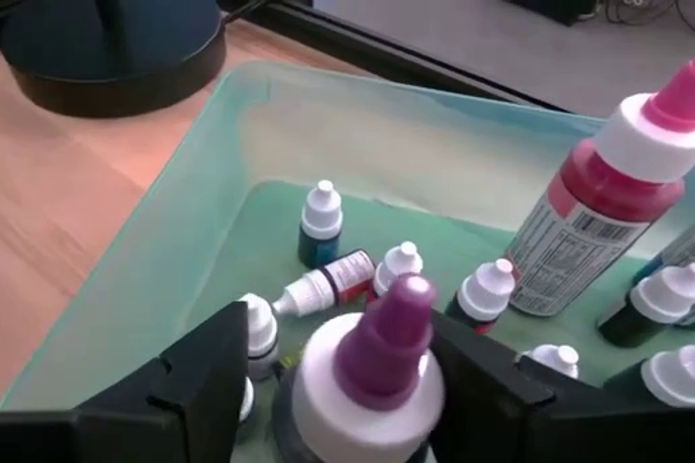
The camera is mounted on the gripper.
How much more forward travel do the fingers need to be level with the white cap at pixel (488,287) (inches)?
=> 2.2 in
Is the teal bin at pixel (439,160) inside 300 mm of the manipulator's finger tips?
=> yes
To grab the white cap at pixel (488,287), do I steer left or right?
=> right
